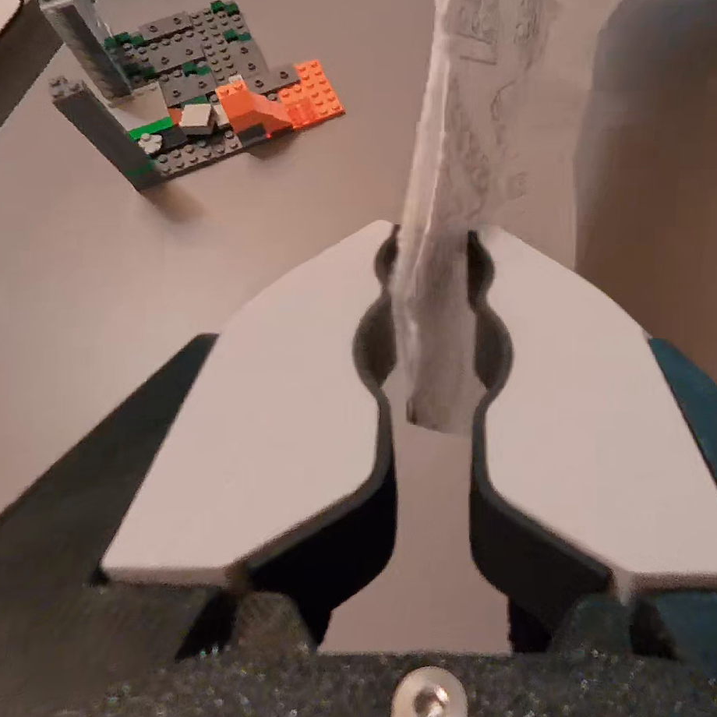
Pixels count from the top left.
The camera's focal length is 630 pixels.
**Question:** Does point 485,541 appear closer to the camera than point 250,65 in this picture? (Y/N)
**Answer:** Y

**Question:** I want to know how far point 64,301 is from point 677,499. Report lengths in millimetres. Tell me briefly.
**Answer:** The distance from point 64,301 to point 677,499 is 341 mm.

**Question:** How much distance separates the camera from point 677,499, in millimetres? Tell me briefly.
**Answer:** The camera sees point 677,499 at a depth of 69 mm.

**Question:** Compute the norm of the vector from point 485,541 to point 569,587. Report lengths in millimetres. Tell me briefly.
**Answer:** Straight-line distance, point 485,541 to point 569,587: 11 mm.

**Question:** Is point 64,301 at a shallower depth than point 569,587? (Y/N)
**Answer:** N

**Question:** What's the camera's distance to point 407,348, in millimetres? Tell me briefly.
**Answer:** Point 407,348 appears at a camera distance of 128 mm.

**Question:** Find the depth of point 202,413. Report lengths in millimetres. Tell me briefly.
**Answer:** Point 202,413 is at a depth of 85 mm.

**Question:** How far do you reckon point 202,413 is from point 407,348, in millimetres? Tell me briefly.
**Answer:** The vector from point 202,413 to point 407,348 has a length of 53 mm.

